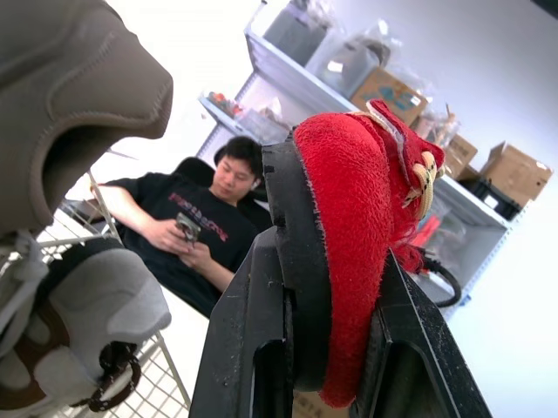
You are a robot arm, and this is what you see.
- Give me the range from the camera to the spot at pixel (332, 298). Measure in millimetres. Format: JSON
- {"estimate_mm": 63}
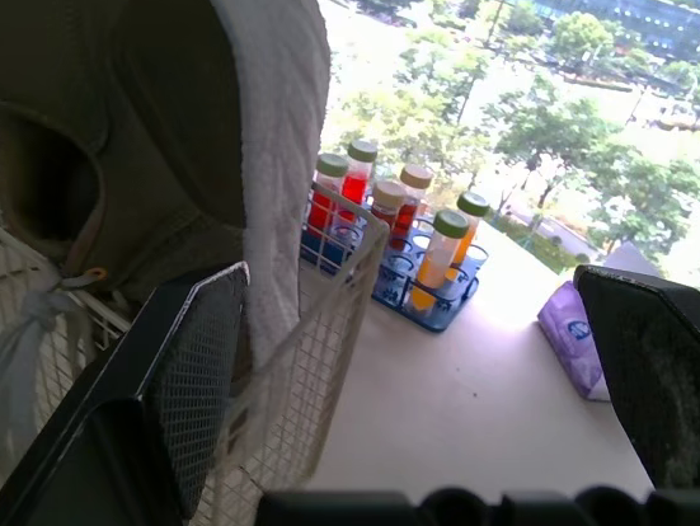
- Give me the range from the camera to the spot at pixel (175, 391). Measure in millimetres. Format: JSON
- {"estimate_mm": 67}
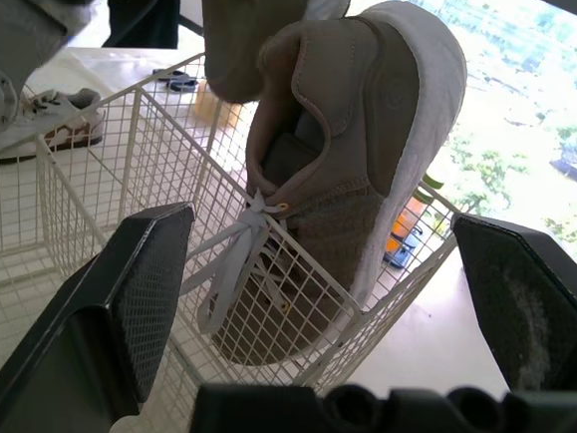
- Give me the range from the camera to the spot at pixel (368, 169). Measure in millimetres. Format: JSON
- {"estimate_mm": 206}
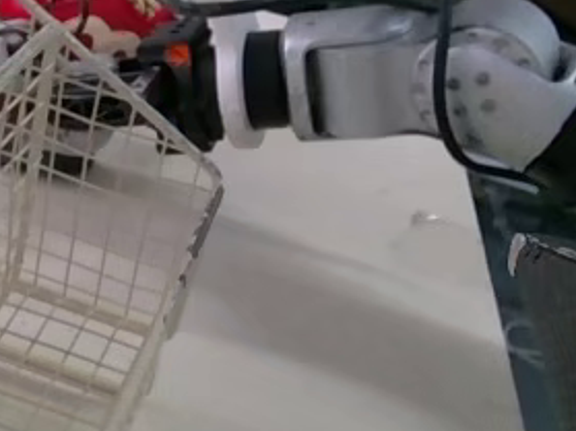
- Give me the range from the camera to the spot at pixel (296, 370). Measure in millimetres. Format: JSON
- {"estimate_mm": 366}
